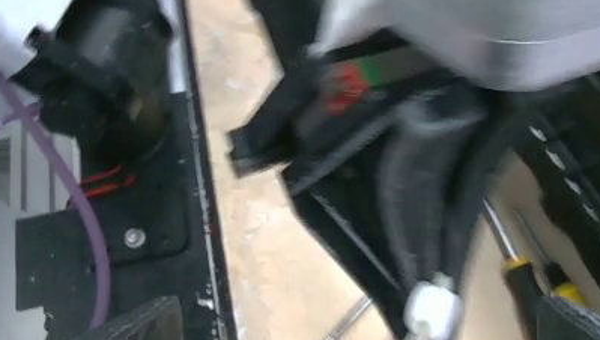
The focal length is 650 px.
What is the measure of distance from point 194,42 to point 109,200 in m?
0.151

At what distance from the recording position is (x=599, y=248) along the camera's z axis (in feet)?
1.334

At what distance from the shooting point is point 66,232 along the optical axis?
0.474 m

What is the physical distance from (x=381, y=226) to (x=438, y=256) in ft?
0.069

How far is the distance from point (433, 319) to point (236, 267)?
0.271 metres

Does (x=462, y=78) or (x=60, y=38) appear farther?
(x=60, y=38)

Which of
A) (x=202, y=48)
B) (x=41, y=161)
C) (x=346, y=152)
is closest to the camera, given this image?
(x=346, y=152)

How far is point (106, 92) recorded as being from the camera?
382mm

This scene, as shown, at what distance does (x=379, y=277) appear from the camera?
0.226 metres

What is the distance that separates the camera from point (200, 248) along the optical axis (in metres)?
0.467

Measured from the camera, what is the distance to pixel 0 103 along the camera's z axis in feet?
1.726

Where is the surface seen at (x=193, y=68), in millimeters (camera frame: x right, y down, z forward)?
(-85, -82, 537)

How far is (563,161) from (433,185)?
20.5 centimetres

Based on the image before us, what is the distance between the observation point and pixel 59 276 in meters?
0.461

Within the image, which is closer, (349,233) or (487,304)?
(349,233)

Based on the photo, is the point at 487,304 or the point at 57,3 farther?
the point at 487,304

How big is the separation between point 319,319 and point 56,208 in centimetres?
20.4

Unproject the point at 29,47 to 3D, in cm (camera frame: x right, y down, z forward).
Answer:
(-14.4, -6.6, 36.2)

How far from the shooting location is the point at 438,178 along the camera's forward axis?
18.3 centimetres

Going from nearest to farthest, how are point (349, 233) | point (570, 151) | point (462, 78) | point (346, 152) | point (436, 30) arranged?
point (436, 30)
point (462, 78)
point (346, 152)
point (349, 233)
point (570, 151)

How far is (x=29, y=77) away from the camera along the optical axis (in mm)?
384

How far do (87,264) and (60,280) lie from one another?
0.79 inches

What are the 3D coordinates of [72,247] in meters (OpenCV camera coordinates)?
(-0.155, 0.053, 0.469)
